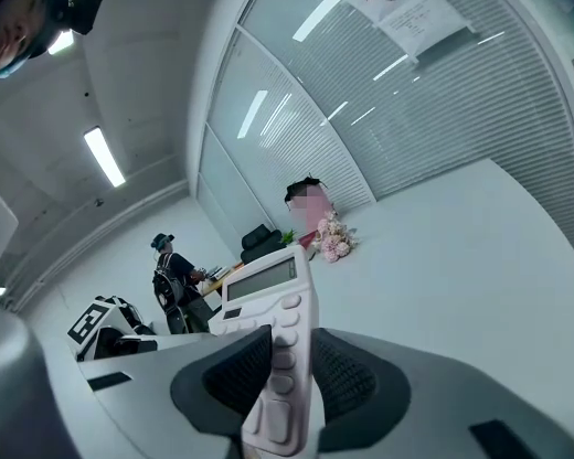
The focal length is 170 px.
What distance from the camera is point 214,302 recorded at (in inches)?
130.58

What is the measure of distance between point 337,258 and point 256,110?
1299mm

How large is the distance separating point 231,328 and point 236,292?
35 millimetres

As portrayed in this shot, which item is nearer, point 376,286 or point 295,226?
point 376,286

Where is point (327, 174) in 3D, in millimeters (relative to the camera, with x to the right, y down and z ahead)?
(263, -363, 1068)

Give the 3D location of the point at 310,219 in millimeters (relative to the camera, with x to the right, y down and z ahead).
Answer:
(144, -65, 1011)

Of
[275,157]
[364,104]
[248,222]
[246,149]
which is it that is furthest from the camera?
[248,222]

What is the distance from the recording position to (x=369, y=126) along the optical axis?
0.751 m

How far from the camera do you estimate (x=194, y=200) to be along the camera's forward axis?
358.6 cm

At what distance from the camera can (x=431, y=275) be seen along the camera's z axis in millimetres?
224

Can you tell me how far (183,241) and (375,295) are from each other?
3910 mm

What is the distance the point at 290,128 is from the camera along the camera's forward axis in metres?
1.072

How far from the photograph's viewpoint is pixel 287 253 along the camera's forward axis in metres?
0.148

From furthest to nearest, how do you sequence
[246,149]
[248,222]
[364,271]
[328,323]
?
1. [248,222]
2. [246,149]
3. [364,271]
4. [328,323]

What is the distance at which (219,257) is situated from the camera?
3.497 metres

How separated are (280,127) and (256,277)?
1.251m

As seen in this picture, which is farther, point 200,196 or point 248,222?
point 200,196

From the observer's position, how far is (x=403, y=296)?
0.746 ft

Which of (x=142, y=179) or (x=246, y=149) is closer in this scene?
(x=246, y=149)

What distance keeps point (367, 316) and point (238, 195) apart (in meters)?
2.039

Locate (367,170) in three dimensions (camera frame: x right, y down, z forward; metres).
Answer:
(0.451, -0.343, 0.881)

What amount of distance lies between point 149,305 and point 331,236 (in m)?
4.103

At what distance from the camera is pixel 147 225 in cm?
312.3
